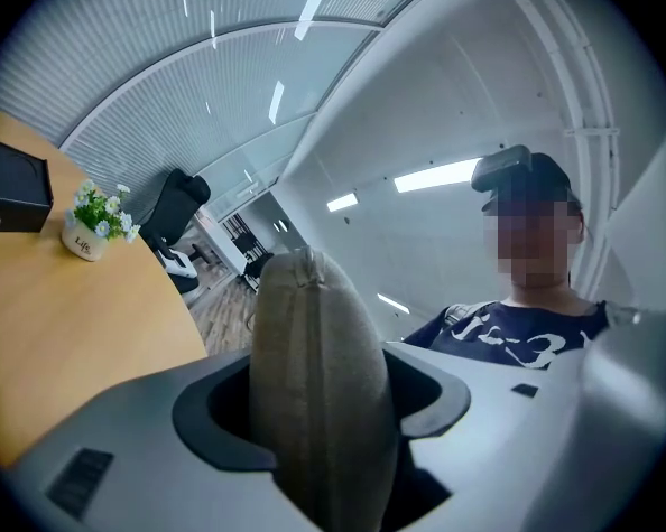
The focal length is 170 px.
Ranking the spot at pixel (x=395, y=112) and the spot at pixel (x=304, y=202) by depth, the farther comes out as the spot at pixel (x=304, y=202).
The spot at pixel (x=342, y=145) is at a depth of 2.81 m.
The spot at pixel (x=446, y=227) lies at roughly 2.63 m from the camera.
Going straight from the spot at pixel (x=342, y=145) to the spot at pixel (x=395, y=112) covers 1.27 m.
